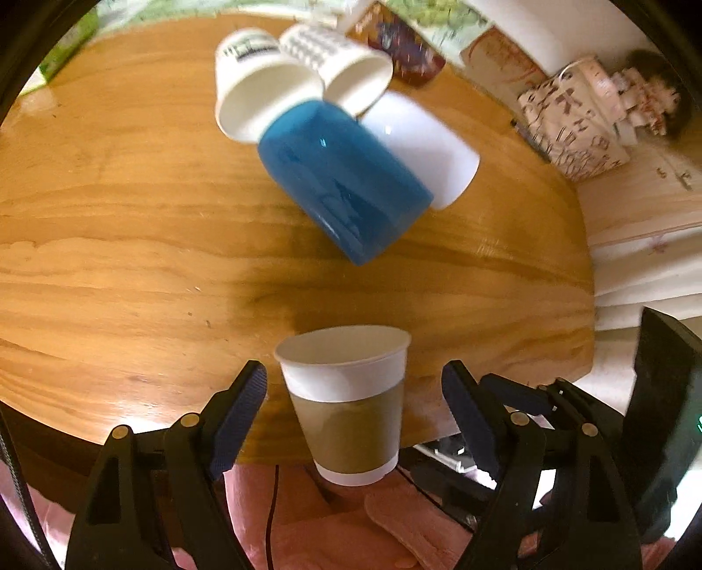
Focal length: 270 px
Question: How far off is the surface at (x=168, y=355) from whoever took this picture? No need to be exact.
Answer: Roughly 14 centimetres.

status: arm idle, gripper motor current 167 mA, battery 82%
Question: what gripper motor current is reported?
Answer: 167 mA

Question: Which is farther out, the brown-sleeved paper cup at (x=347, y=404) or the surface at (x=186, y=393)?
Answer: The farther one is the surface at (x=186, y=393).

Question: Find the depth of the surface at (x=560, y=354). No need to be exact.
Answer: It's roughly 31 centimetres from the lens.

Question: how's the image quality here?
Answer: Bright and fairly clear, with wide-angle distortion and dark corners

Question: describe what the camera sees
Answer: A wrist-style view over a wooden table with several cups lying near the far side, a paper cup between two black gripper fingers, and pink fabric at the bottom.

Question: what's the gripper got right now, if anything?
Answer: A paper cup with a white rim and a brown band is between the gripper's fingers.

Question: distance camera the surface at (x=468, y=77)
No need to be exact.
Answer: The depth is 30 centimetres.

